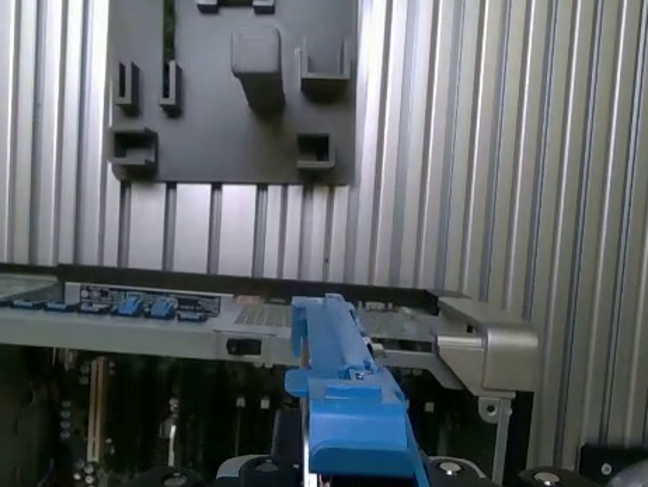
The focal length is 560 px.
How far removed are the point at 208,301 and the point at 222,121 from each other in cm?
15.2

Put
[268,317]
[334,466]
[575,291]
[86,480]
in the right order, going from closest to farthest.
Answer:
[334,466] < [268,317] < [86,480] < [575,291]

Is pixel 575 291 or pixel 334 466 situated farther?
pixel 575 291

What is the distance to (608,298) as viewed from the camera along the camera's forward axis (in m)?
0.49

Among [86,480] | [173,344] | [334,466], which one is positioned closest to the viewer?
[334,466]

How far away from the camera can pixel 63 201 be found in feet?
1.54

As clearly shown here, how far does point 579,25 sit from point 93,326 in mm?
464

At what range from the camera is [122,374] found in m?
0.46

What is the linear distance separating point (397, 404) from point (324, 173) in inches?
14.59

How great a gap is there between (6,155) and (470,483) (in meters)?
0.48

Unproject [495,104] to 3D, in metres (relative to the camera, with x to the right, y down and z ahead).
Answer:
(0.148, -0.120, 0.492)

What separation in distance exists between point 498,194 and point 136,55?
1.081 ft

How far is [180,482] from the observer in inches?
4.26

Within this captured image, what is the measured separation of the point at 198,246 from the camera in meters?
0.47

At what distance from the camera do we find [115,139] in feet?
1.43

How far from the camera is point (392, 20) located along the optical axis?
1.595 feet

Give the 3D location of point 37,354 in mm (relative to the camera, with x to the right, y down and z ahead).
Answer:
(-225, 87, 419)

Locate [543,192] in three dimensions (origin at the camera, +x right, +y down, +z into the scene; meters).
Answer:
(0.189, -0.043, 0.490)

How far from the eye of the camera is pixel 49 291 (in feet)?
1.36

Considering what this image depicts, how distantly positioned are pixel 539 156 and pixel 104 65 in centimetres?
38.2

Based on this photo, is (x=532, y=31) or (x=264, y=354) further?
(x=532, y=31)

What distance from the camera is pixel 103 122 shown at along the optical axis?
0.47m

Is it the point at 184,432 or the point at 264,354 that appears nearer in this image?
the point at 264,354
